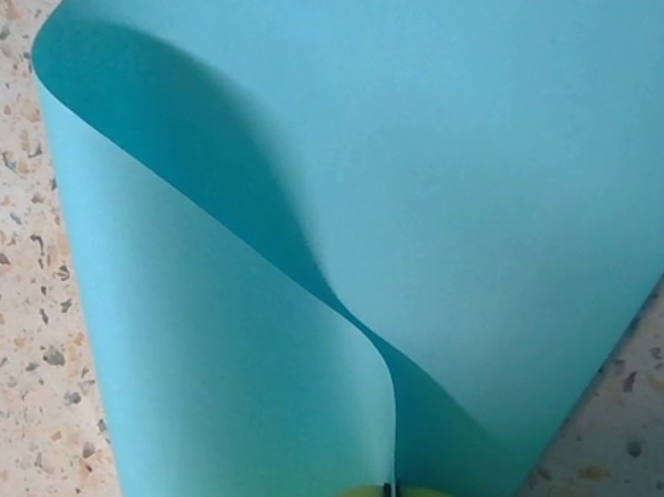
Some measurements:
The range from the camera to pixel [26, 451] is 11.8cm.
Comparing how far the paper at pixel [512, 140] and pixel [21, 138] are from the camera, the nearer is the paper at pixel [512, 140].
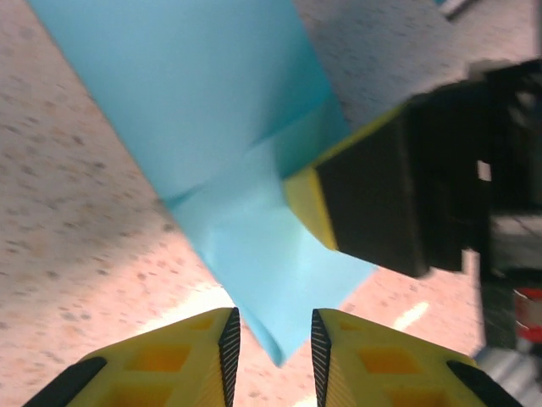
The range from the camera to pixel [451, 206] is 10.6cm.
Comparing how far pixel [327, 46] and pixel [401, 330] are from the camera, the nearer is pixel [327, 46].
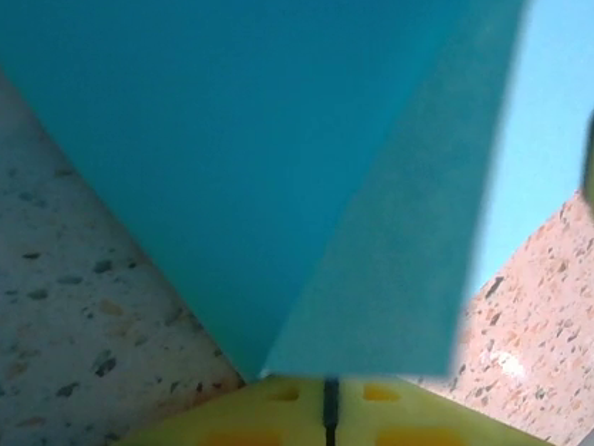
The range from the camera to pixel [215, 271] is 6.4cm.
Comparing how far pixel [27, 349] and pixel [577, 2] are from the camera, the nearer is pixel [27, 349].
